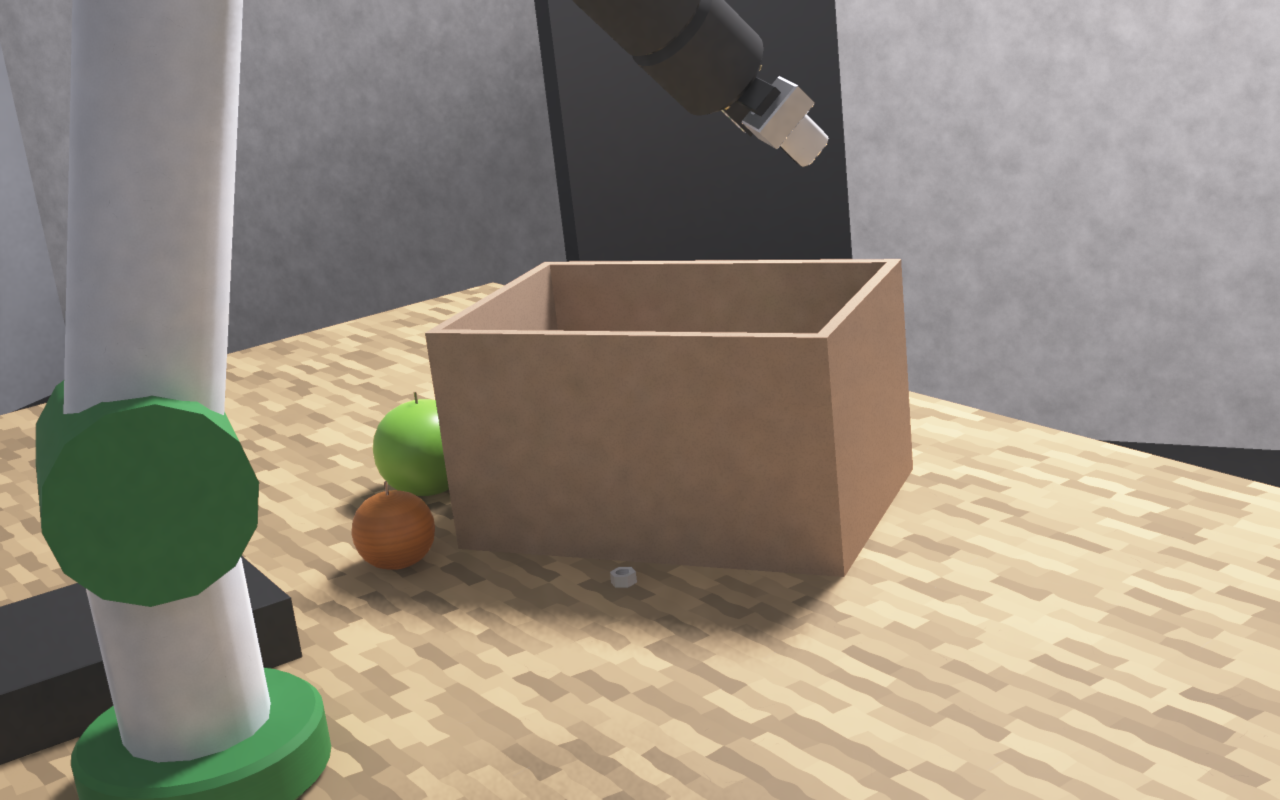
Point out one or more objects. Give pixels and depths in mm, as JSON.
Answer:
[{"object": "nut", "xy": [623, 577], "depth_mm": 1107}]

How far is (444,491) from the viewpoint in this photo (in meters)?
1.316

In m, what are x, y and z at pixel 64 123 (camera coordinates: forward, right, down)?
(4.433, -1.592, -0.765)

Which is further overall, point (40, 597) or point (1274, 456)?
point (1274, 456)

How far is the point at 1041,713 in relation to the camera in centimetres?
89.4

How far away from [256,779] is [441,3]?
10.327ft

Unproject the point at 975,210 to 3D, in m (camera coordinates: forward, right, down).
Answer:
(3.387, 0.709, -0.400)

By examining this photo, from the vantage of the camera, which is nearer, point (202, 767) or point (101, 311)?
point (101, 311)

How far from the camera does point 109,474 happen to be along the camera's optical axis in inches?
31.60

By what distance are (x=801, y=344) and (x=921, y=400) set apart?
0.397m

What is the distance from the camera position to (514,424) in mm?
1150

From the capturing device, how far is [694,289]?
4.174 feet

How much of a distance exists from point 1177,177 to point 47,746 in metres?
2.709

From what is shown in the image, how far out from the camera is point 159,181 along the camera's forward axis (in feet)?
2.598

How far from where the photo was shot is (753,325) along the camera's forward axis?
1263 mm

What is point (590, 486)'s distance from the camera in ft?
3.748

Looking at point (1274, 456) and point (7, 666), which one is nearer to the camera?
point (7, 666)

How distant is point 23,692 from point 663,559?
0.430 m
